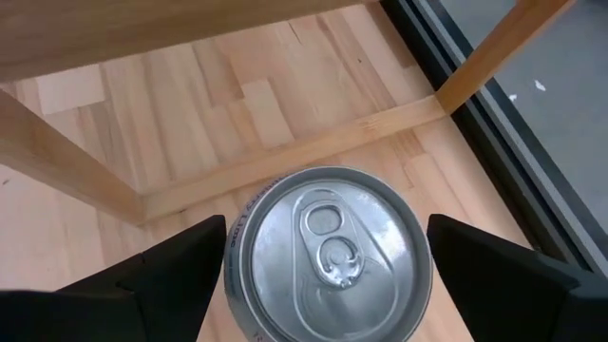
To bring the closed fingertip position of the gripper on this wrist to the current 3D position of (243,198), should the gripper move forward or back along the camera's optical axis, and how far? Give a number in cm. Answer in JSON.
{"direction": "forward", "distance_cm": 10.3}

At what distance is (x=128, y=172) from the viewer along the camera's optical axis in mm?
210

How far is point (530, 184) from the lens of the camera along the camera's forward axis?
9.09 inches

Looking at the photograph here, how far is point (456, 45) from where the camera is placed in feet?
0.856

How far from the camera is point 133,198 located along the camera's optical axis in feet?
0.588

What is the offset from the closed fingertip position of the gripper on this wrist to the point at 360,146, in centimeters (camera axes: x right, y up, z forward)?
(3.4, 3.8, 12.8)

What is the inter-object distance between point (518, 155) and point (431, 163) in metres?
0.063

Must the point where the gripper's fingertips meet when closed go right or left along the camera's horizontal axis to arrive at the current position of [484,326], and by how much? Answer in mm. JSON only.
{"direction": "right", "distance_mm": 37}

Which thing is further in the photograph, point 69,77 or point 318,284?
point 69,77

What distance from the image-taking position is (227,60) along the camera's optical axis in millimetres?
251

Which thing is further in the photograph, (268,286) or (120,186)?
(120,186)

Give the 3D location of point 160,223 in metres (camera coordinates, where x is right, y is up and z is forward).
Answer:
(-0.093, -0.034, 0.201)

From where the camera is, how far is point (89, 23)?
65mm

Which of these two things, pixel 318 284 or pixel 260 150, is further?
pixel 260 150

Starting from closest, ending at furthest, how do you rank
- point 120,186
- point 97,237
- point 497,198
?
point 120,186 < point 97,237 < point 497,198

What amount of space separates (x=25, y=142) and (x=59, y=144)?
0.051ft

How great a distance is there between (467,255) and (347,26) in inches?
9.81

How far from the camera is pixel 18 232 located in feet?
0.617

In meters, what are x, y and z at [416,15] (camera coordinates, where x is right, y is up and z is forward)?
(0.103, 0.141, 0.276)

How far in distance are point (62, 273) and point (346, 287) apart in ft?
0.620

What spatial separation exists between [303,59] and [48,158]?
200mm

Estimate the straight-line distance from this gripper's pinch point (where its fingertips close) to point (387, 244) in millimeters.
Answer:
26

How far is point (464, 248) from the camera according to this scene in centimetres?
8.7

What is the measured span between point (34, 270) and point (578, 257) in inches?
13.92

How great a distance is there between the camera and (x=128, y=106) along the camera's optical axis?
226 millimetres

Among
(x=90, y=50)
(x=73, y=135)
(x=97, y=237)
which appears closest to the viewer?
(x=90, y=50)

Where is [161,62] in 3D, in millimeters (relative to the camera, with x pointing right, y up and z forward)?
(-111, 87, 243)
